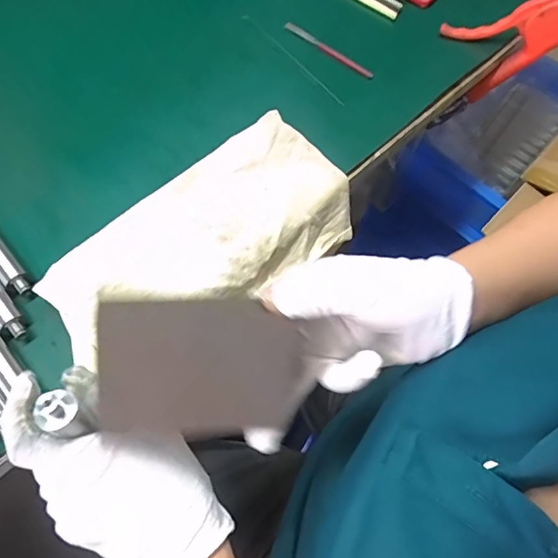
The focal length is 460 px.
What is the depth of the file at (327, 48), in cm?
45.0
